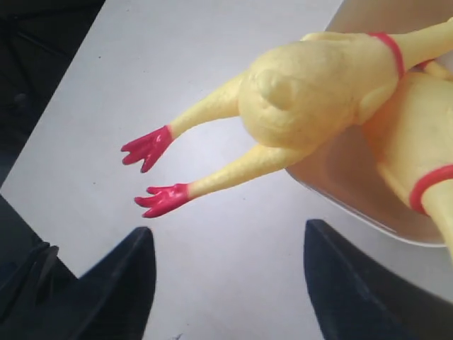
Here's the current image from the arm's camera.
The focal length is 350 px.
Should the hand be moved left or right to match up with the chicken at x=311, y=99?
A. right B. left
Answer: A
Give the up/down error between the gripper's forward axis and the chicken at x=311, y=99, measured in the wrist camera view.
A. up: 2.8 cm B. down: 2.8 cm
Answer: A
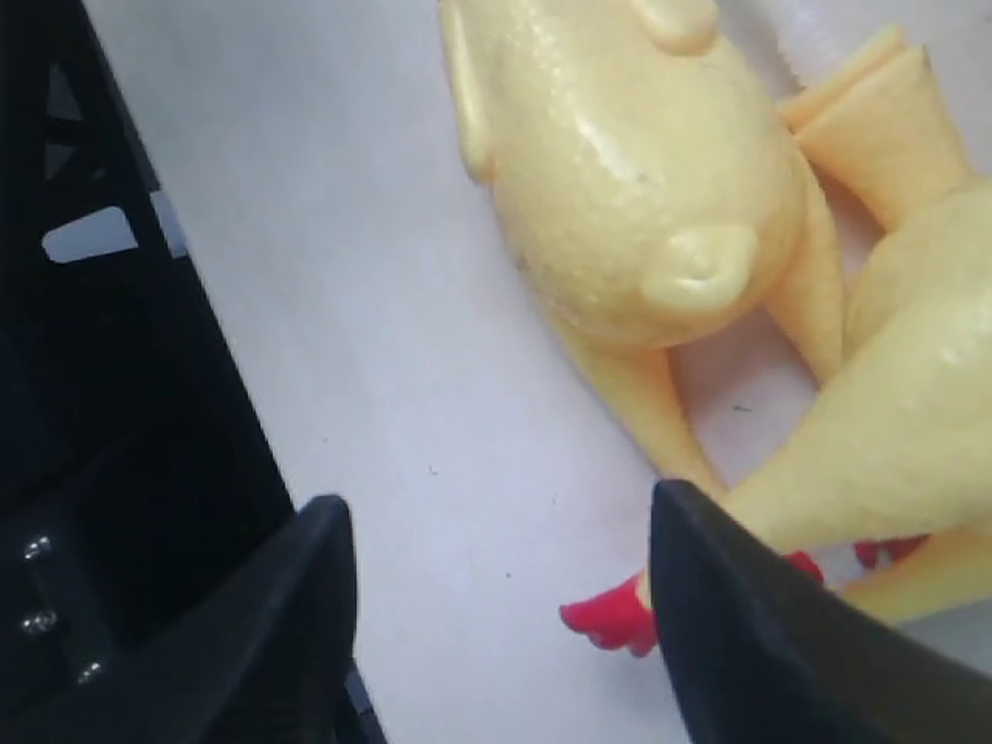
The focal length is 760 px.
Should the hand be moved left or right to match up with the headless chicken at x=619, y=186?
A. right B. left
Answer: A
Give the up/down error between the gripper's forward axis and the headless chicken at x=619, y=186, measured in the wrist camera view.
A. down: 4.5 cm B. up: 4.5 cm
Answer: B
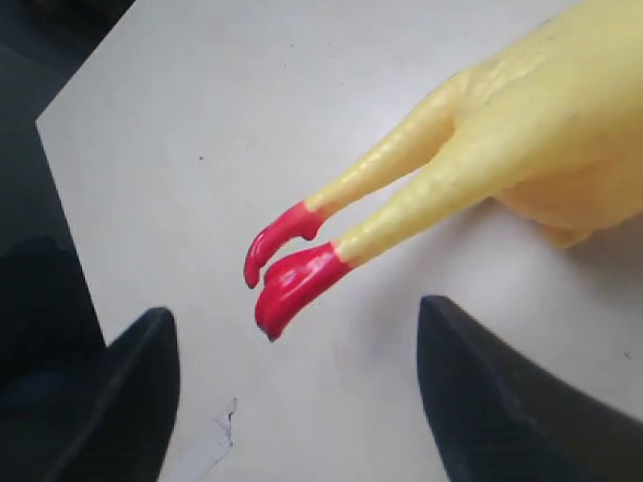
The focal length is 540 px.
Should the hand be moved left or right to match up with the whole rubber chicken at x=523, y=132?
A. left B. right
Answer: B
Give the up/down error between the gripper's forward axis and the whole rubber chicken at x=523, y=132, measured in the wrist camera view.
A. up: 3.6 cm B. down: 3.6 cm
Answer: A
